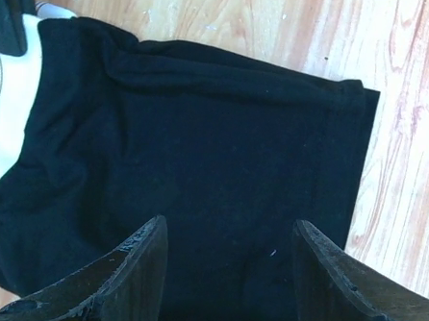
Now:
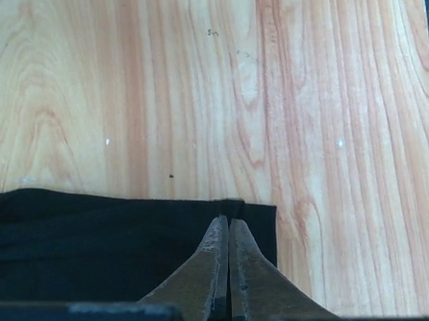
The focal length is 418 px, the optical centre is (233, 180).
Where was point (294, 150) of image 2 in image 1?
[428, 67]
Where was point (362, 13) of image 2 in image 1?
out of view
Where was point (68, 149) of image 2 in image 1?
[251, 13]
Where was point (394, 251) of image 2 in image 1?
out of view
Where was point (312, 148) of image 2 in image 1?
out of view
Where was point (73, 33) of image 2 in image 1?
out of view
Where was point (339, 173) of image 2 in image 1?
out of view
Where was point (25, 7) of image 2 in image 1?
out of view
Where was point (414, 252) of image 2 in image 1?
out of view
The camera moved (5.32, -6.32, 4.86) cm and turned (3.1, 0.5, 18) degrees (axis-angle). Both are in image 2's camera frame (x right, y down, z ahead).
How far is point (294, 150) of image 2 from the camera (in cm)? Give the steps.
In image 1: (428, 67)
Lens distortion: small
Corrected for the turn = (428, 67) rotated by (-3.1, -0.5, -18) degrees = (380, 38)
Disparity in y = 38 - 150 = -112 px
Pixels from centre = 38 - 180 = -142 px
Depth = (focal length × move down - pixels from centre × move ahead) / disparity = (418 × (-6.32) - (-142) × 4.86) / (-112) = (-2641.76 - (-690.12)) / (-112) = -1951.64 / (-112) = 17.4 cm
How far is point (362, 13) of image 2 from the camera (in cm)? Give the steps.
In image 1: out of view, so can't triangulate
Estimated depth ≈ 17.1 cm
